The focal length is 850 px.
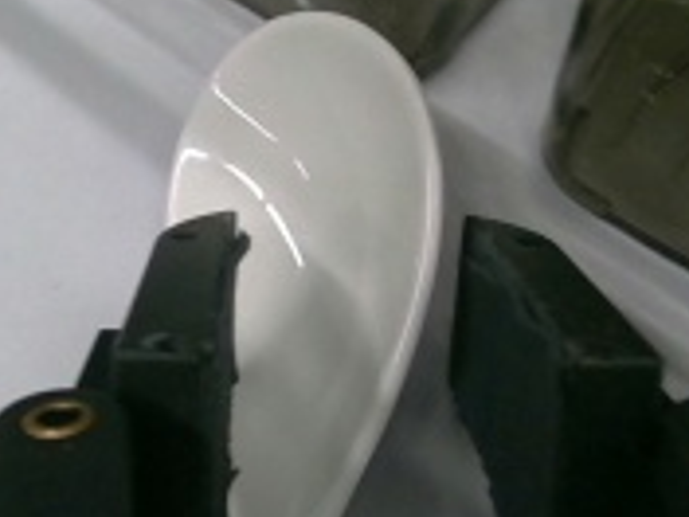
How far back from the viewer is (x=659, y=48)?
0.091m

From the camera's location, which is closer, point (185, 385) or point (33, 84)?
point (185, 385)

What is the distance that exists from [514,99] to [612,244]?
0.026 m

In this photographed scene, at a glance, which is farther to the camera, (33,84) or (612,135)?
(33,84)

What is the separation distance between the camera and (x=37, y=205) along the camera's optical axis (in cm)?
12.4

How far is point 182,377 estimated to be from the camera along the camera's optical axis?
0.218 feet

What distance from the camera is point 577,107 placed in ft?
0.353

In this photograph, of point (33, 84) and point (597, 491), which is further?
point (33, 84)

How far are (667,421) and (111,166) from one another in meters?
0.087

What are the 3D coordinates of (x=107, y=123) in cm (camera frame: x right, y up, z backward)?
(-3.7, 2.1, -13.0)

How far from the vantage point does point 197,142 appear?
0.351ft

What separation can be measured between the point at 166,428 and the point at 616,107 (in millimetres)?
66

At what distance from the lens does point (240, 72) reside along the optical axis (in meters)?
0.103

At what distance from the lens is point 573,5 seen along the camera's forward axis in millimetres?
136

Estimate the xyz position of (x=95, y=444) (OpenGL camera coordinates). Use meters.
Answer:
(-0.019, -0.014, -0.062)

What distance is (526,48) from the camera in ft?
0.437

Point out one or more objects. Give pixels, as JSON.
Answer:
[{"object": "white spoon", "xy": [322, 197]}]
